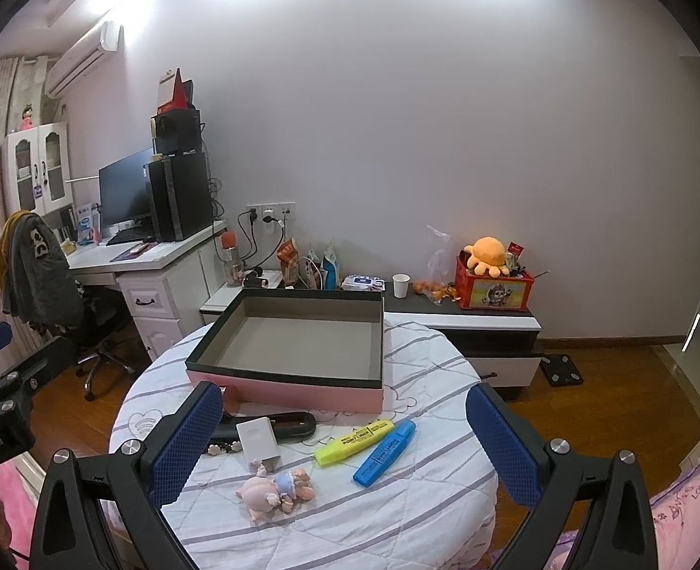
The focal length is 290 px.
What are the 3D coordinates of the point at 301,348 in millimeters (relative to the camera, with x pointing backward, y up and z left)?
(-479, -107, 82)

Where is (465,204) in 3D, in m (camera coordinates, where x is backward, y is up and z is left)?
(-1.208, 0.368, -0.517)

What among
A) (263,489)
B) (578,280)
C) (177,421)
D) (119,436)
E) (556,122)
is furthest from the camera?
(578,280)

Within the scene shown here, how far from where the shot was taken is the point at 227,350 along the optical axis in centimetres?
47.2

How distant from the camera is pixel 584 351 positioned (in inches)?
55.71

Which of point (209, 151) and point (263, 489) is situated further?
point (209, 151)

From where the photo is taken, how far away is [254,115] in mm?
1143

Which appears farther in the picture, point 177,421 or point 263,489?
point 263,489

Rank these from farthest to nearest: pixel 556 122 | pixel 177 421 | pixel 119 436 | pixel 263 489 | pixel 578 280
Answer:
1. pixel 578 280
2. pixel 556 122
3. pixel 119 436
4. pixel 263 489
5. pixel 177 421

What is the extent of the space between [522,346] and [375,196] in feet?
3.033

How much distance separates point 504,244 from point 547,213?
0.293 meters

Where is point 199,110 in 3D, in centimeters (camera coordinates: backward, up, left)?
(-105.8, 83.6, 69.8)

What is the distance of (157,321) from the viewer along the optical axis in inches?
40.12

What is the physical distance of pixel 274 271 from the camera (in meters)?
1.436

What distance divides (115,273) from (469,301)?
1522mm

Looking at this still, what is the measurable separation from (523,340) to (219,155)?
1.643m

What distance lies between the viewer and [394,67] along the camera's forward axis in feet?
3.271

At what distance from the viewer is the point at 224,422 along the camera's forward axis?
0.326 m

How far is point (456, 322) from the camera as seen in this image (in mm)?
1091

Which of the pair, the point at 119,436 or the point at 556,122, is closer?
the point at 119,436

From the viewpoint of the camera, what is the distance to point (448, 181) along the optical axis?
1.179 m

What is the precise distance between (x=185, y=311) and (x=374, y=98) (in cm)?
120.3

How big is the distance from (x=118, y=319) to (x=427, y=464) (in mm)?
1668
